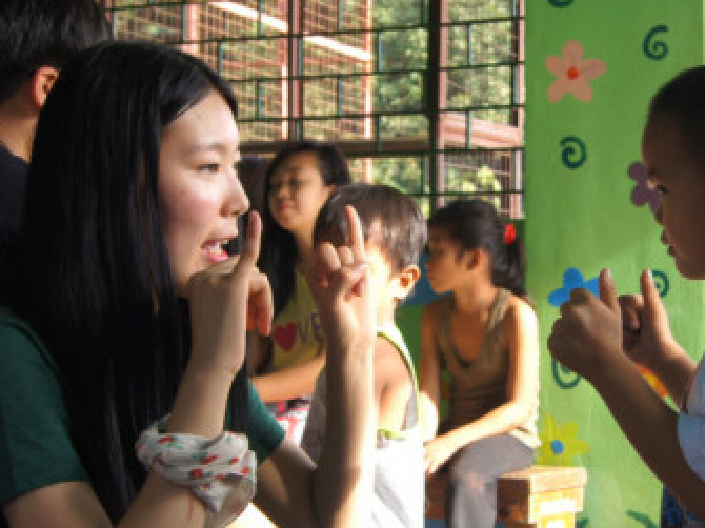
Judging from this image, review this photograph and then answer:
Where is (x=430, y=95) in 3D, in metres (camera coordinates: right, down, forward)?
(0.32, -0.68, 5.59)

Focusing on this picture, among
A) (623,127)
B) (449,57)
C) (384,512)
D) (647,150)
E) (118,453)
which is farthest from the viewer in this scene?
(449,57)

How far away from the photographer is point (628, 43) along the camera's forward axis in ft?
15.3

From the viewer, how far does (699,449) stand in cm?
142

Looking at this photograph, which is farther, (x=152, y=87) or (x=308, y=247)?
(x=308, y=247)

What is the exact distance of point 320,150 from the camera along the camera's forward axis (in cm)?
473

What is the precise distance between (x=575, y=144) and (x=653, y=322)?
3.00m

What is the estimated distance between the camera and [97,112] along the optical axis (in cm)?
149

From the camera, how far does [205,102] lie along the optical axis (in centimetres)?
154

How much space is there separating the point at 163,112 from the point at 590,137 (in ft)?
11.2

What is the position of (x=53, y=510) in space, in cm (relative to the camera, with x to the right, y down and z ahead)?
(-28, 23, 132)

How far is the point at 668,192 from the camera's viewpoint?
1719 mm

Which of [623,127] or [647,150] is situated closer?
[647,150]

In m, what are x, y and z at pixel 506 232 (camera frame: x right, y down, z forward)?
(0.55, -0.11, 4.92)

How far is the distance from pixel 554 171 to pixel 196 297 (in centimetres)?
351

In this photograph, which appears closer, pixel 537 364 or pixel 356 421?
pixel 356 421

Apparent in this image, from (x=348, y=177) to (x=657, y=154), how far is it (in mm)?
3128

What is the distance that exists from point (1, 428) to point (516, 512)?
302cm

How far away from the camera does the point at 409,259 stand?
11.2 ft

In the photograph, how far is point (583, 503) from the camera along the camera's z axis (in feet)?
15.5

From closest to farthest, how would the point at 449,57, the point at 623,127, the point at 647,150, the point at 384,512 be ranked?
1. the point at 647,150
2. the point at 384,512
3. the point at 623,127
4. the point at 449,57

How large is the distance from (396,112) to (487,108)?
411 mm

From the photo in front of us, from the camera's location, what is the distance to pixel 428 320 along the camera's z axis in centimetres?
506
